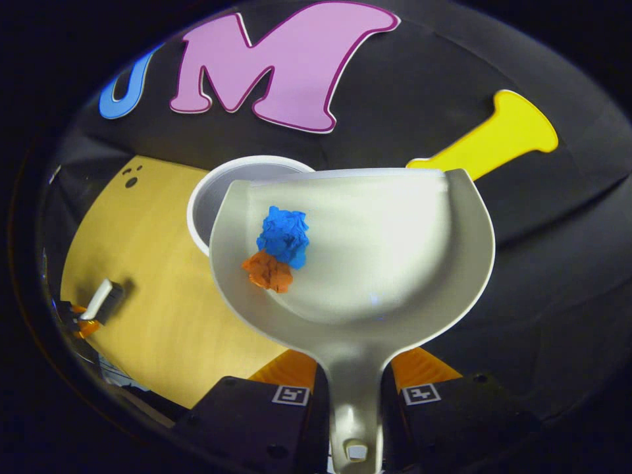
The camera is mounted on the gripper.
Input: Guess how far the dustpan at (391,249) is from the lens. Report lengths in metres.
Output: 0.164 metres
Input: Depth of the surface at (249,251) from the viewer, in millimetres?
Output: 186 millimetres
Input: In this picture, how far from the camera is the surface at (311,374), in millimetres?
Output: 87 millimetres
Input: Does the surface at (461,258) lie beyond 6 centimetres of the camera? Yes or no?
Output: yes
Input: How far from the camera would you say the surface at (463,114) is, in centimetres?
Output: 17.5 centimetres
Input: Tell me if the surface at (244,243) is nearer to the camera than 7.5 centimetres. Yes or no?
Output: no
